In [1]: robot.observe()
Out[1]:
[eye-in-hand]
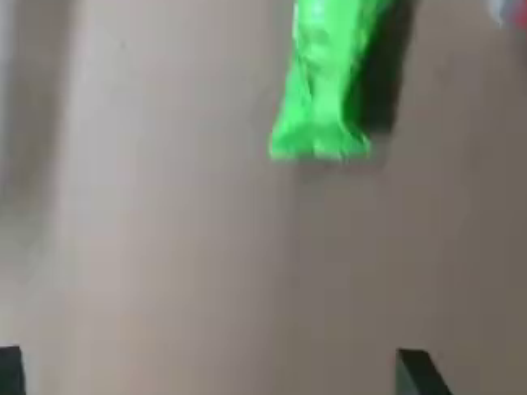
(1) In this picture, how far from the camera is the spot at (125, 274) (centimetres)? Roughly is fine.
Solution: Approx. 41 cm.
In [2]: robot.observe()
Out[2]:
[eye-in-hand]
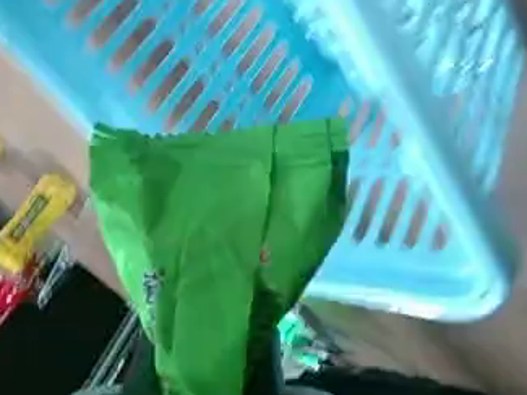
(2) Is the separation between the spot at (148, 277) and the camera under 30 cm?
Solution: Yes.
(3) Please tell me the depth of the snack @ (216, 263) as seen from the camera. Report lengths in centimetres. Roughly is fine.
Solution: Approx. 13 cm.
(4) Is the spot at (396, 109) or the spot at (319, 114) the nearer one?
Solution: The spot at (396, 109).
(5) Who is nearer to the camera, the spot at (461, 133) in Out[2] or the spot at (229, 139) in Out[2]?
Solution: The spot at (229, 139) in Out[2].
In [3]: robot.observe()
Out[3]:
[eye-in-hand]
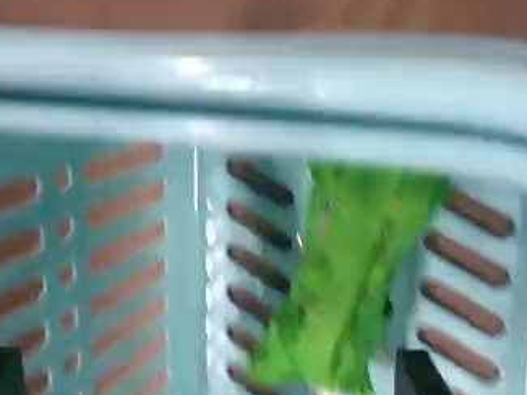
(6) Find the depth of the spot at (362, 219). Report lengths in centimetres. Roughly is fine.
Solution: Approx. 25 cm.
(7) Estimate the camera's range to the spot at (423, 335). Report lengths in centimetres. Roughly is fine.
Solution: Approx. 27 cm.
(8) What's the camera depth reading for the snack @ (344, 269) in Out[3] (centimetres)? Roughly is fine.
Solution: Approx. 25 cm.
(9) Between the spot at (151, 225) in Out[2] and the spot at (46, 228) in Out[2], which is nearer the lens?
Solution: The spot at (151, 225) in Out[2].
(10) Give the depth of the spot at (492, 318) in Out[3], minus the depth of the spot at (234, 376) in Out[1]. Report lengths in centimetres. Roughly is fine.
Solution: -18 cm.
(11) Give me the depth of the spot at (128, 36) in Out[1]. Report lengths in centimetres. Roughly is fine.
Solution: Approx. 35 cm.
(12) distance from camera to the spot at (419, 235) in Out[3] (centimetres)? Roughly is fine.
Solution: Approx. 25 cm.
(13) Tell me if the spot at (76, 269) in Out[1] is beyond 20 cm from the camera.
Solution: Yes.
